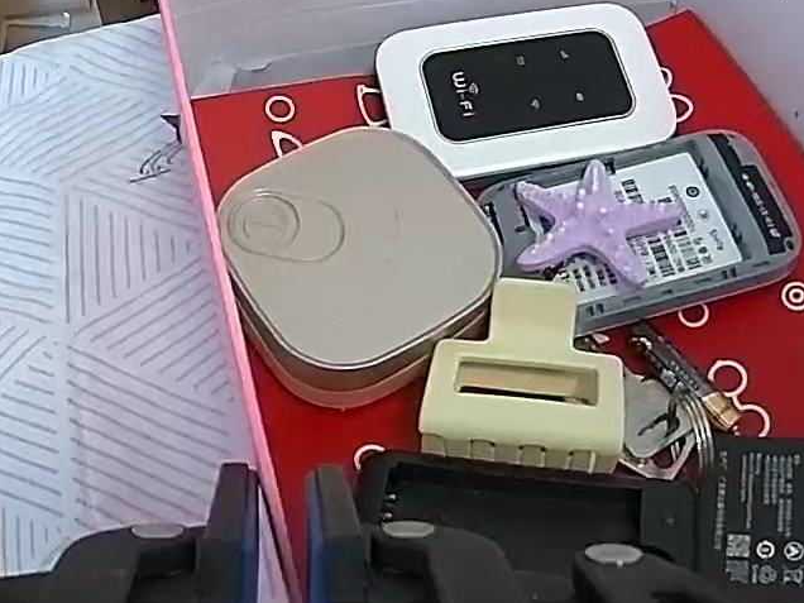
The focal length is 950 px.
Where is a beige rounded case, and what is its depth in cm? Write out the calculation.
Pixel: (358, 259)
Opposite edges: (241, 322), (476, 205)
Apparent size = √((476 − 241)² + (322 − 205)²) = 263 px
Physical size ≈ 7.7 cm
Distance from the camera = focal length × physical size ÷ apparent size = 950 × 7.7 ÷ 263 = 27.8 cm
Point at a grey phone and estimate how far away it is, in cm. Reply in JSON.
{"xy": [693, 234], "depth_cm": 27.3}
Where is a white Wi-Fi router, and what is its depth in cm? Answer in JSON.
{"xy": [522, 89], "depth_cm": 31.1}
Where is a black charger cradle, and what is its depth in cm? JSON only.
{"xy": [497, 506], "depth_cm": 22.5}
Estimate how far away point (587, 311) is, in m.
0.264
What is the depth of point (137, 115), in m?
0.332
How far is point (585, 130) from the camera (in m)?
0.302
